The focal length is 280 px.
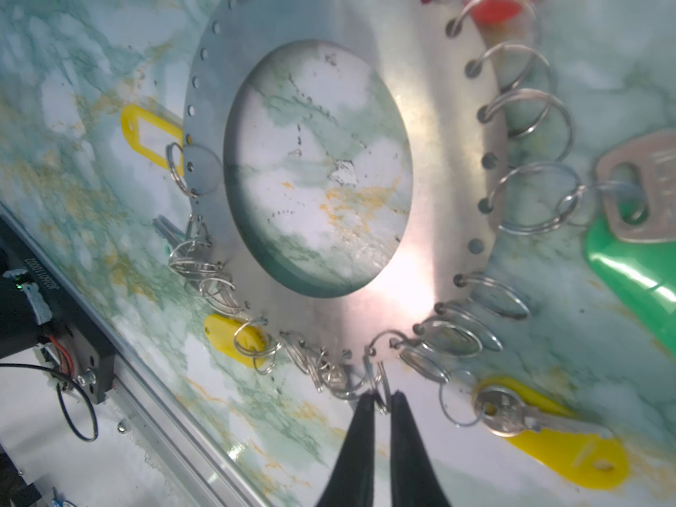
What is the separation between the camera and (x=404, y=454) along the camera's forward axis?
66 millimetres

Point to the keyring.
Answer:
(434, 175)

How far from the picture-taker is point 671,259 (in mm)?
58

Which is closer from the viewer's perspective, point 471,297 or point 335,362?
point 471,297

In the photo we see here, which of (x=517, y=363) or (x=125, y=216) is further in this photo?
(x=125, y=216)

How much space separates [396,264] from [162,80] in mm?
144

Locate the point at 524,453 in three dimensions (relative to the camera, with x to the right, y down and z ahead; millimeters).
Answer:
(67, 67, 94)

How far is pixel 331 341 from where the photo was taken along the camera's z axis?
0.121 meters

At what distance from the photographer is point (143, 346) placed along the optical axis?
23.6 centimetres

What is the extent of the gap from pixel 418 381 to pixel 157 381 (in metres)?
0.213

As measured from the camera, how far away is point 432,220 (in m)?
0.087

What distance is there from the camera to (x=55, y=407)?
0.391 meters

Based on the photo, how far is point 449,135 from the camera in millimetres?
78

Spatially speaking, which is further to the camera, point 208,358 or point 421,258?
point 208,358

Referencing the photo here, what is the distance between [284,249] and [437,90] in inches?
3.43

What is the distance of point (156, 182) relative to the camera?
0.574ft

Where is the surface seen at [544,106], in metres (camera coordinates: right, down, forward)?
(0.056, -0.037, 0.068)

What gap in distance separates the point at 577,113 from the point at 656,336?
2.40 inches
